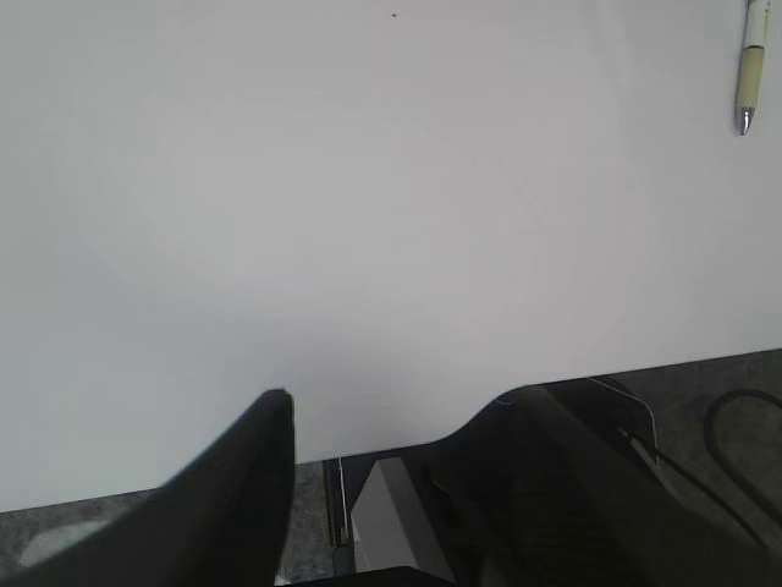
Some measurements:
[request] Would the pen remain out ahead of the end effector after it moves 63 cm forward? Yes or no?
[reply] no
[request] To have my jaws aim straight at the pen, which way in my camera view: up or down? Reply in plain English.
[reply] Move the hand up.
